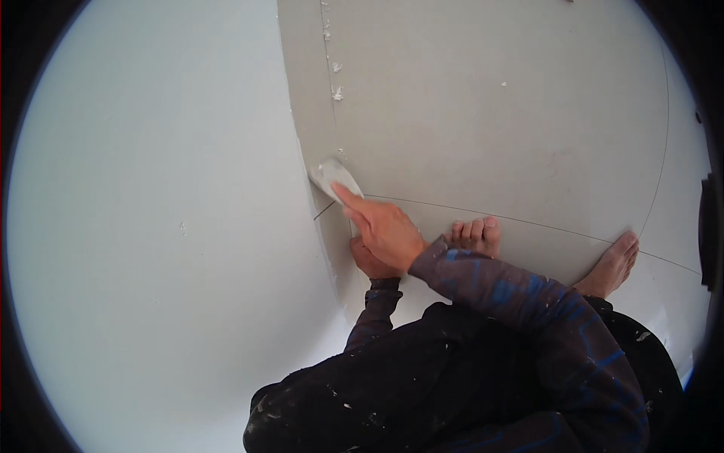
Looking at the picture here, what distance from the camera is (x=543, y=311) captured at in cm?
21.4

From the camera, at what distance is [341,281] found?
0.490 m

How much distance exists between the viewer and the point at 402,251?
31.2 centimetres

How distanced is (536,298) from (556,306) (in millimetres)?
31

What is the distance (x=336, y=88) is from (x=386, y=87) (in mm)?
85

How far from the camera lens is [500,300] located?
0.831 feet

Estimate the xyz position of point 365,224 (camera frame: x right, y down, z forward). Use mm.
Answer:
(3, -10, 334)

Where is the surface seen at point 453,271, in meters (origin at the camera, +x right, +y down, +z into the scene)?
(0.117, 0.052, 0.284)

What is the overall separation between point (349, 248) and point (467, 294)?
27.1 cm

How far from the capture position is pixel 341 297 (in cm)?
50.6

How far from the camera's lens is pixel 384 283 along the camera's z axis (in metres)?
0.480

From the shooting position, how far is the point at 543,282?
0.769ft

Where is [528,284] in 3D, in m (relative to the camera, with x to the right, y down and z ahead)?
(0.213, 0.068, 0.239)

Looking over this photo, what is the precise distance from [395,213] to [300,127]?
0.242m

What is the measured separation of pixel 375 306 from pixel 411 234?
0.649ft

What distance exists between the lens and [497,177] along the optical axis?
0.948ft

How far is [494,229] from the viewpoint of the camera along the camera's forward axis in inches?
12.69

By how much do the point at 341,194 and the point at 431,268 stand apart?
165 mm
